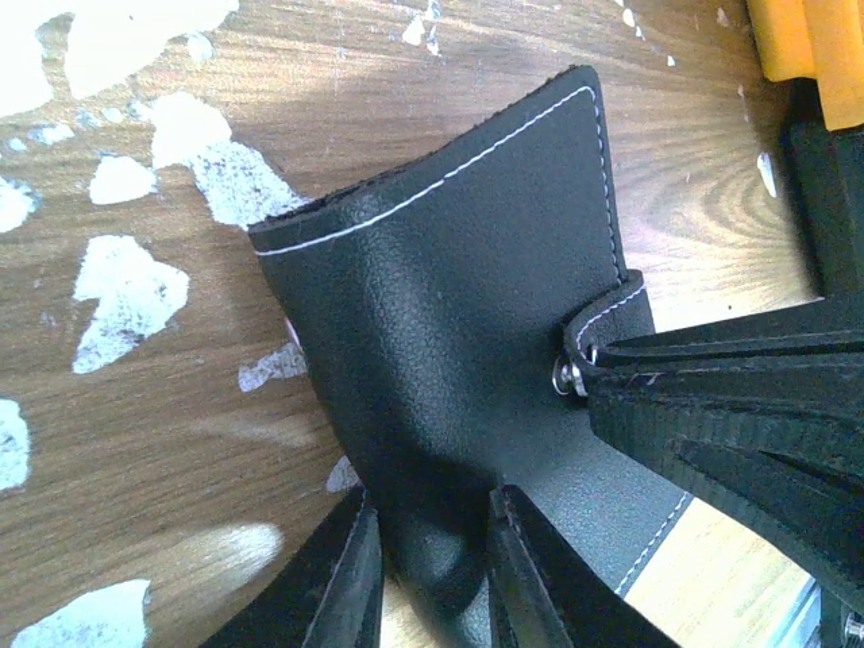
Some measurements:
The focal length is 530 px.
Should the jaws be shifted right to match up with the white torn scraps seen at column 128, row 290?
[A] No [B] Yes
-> A
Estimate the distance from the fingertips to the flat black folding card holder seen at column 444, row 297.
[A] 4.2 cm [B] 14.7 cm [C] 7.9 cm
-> A
